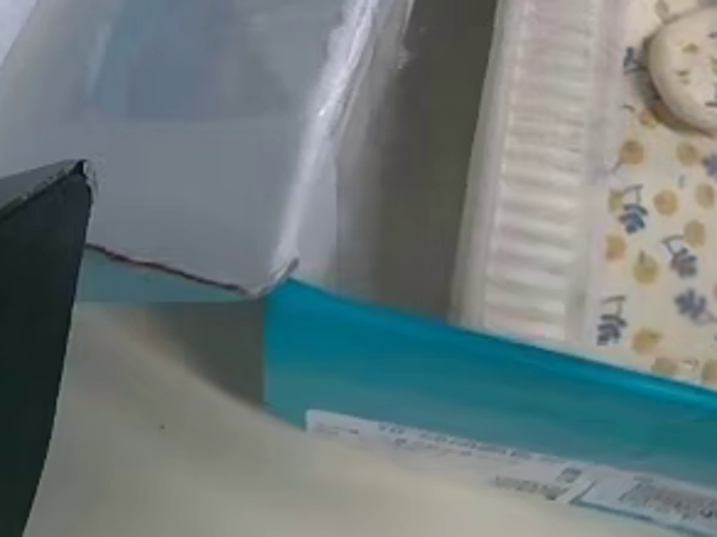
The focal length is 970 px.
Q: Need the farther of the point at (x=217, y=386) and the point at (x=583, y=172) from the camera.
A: the point at (x=217, y=386)
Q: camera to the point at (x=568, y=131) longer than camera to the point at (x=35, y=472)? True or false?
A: true
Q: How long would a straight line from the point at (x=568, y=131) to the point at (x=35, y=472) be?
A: 11.0 cm
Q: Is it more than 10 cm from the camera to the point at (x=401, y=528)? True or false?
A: true
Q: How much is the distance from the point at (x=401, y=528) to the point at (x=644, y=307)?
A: 6.6 cm
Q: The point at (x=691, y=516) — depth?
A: 19.0 cm
